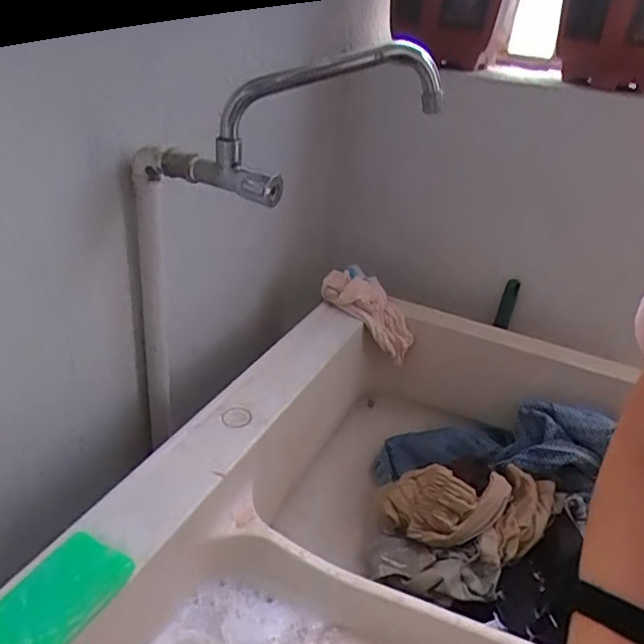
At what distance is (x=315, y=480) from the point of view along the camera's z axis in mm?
802

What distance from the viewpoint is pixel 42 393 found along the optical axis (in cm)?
60.8

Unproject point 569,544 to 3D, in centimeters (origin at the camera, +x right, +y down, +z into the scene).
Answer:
(30.3, 27.2, 68.5)

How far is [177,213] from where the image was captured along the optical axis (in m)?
0.61

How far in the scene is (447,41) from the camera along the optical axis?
0.82m

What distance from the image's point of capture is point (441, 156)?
1.02 m

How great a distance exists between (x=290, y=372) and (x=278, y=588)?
0.26 m

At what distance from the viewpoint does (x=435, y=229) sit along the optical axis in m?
1.12

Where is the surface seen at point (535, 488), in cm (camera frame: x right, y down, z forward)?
(28.1, 21.9, 73.7)

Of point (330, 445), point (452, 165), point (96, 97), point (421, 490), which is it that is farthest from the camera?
point (452, 165)

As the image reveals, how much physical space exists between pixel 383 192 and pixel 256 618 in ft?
2.27

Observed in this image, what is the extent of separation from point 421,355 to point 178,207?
0.51 metres

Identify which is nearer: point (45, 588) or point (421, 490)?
point (45, 588)

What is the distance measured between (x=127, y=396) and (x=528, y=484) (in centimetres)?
53.7

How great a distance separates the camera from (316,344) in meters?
0.80

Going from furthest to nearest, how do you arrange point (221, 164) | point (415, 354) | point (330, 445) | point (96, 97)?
1. point (415, 354)
2. point (330, 445)
3. point (221, 164)
4. point (96, 97)

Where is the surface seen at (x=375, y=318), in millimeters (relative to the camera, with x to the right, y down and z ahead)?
(85, -6, 880)

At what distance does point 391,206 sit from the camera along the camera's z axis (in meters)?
1.01

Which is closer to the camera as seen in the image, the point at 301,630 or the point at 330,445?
the point at 301,630

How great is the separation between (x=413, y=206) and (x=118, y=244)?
61.4 centimetres

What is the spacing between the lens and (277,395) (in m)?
0.69

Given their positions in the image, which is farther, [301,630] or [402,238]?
[402,238]

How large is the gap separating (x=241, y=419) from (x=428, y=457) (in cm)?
33.0
